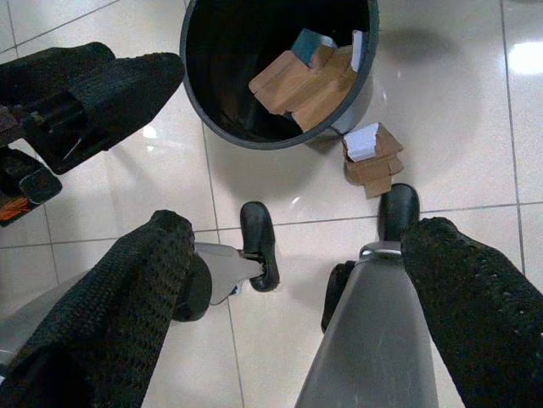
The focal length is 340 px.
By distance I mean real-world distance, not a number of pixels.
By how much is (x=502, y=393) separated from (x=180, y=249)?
3.02 inches

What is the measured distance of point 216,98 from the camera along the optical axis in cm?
51.5

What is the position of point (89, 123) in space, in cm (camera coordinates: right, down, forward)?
(-7.1, -3.0, 13.1)

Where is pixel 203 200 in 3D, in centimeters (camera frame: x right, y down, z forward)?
(-15.6, -0.1, 76.0)

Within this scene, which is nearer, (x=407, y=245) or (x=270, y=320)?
(x=407, y=245)

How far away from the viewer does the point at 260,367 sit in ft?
2.442

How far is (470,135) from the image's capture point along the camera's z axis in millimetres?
566

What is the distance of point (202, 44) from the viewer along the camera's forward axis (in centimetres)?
48.1

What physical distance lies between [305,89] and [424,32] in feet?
0.760

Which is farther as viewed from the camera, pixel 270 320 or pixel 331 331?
pixel 270 320

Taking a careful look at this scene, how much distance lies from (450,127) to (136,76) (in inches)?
22.27

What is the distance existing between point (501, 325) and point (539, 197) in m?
0.616

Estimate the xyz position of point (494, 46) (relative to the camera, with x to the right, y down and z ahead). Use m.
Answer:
(0.353, -0.247, 0.543)

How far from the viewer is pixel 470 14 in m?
0.548

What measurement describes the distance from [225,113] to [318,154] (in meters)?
0.212

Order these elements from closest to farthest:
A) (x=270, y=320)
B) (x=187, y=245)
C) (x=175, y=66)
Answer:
(x=187, y=245), (x=175, y=66), (x=270, y=320)

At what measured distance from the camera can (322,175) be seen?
0.653 metres

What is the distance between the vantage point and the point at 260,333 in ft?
2.416

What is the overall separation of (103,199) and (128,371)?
2.981 feet

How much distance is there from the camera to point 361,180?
0.619 m

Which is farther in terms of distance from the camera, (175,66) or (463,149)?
(463,149)

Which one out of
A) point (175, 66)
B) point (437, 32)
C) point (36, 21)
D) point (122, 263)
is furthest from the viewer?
point (36, 21)

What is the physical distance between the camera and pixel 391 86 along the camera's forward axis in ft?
1.953
